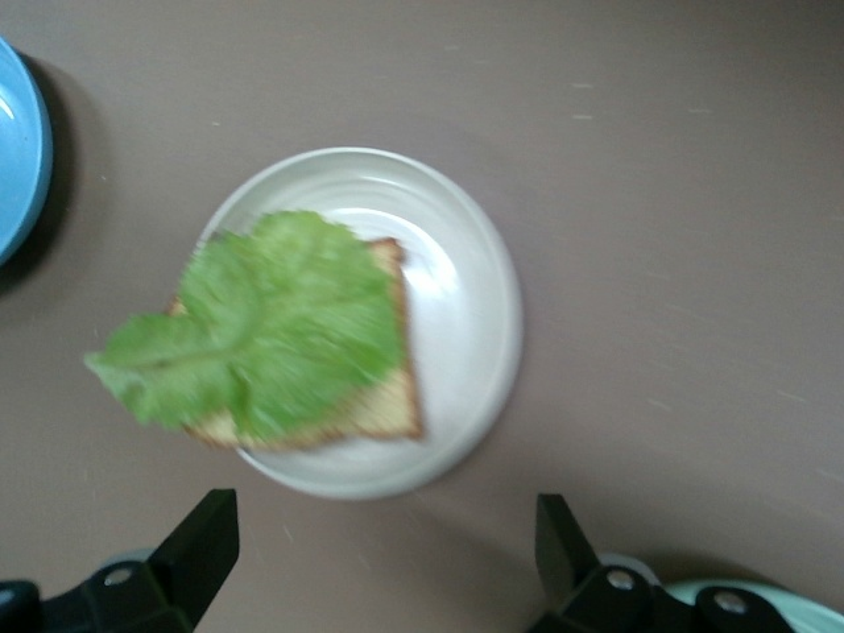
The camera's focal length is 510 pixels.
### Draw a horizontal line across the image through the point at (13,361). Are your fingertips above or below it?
below

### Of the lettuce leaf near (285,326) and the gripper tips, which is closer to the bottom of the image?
the gripper tips

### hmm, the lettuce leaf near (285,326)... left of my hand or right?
left

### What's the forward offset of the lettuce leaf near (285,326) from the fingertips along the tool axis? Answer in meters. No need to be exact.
0.12 meters

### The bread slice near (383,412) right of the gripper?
no

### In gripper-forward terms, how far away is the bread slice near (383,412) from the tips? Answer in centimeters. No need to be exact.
13 centimeters

